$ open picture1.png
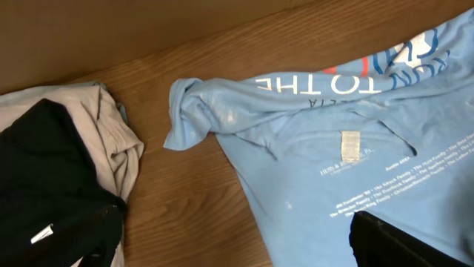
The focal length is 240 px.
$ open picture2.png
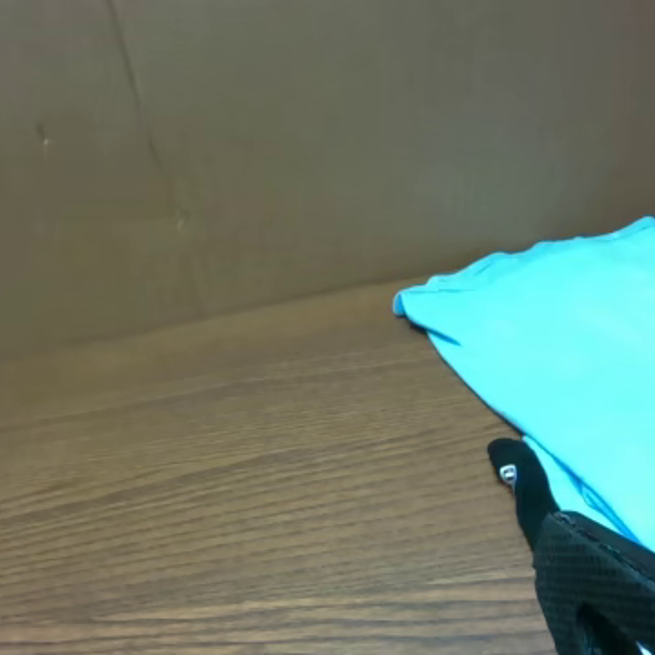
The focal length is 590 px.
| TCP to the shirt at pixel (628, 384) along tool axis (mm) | 254 |
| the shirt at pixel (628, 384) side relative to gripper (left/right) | right |
